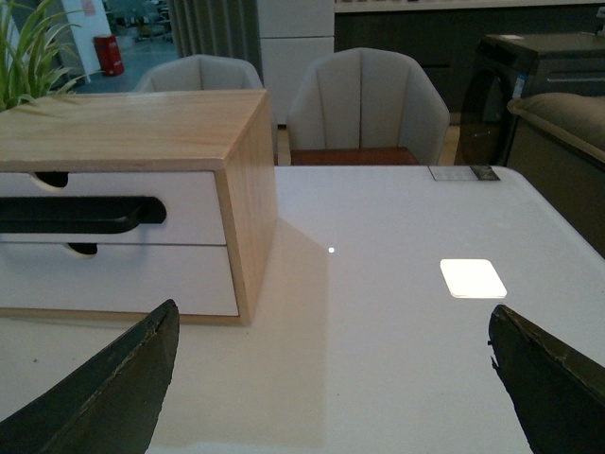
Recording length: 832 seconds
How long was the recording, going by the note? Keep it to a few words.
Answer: 832 seconds
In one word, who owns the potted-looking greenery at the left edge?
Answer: Unknown
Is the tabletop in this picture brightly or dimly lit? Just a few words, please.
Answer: Fairly brightly lit
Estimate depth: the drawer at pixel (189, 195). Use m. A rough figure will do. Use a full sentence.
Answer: The drawer at pixel (189, 195) has a depth from the camera of 0.35 m.
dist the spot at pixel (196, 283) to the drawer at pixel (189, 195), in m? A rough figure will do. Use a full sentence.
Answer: The distance of the spot at pixel (196, 283) from the drawer at pixel (189, 195) is about 0.11 m.
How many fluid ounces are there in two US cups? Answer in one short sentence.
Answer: Two US cups hold 16 US fluid ounces.
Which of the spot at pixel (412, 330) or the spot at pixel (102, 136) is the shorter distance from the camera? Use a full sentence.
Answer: Of the spot at pixel (412, 330) and the spot at pixel (102, 136), the shallower in depth is the spot at pixel (102, 136).
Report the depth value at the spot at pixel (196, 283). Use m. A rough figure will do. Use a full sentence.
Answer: The spot at pixel (196, 283) is at a depth of 0.41 m.
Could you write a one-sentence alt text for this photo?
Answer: A wooden cabinet with white fronts and a black handle sits on a white table, with two light grey chairs behind it.
